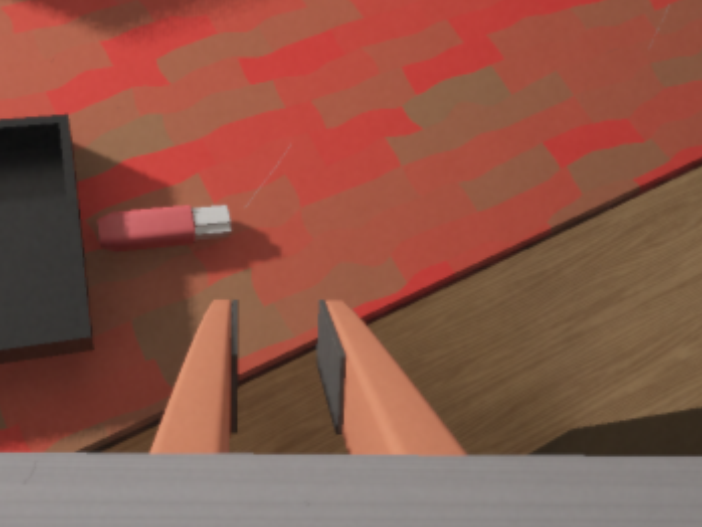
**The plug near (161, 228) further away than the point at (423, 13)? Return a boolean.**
False

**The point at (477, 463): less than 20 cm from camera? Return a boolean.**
True

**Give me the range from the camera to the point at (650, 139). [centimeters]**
Roughly 36.6 cm

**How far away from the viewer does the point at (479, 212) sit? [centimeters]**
Roughly 32.2 cm

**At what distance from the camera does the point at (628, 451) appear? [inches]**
Roughly 32.1 in

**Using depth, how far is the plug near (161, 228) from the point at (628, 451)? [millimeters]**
Roughly 703 mm

